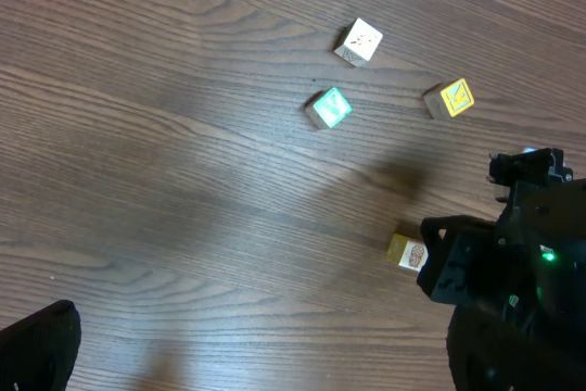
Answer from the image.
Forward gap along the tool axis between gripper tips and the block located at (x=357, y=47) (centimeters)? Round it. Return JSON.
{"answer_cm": 30}

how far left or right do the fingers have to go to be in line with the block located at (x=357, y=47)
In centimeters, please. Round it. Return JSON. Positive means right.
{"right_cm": 9}

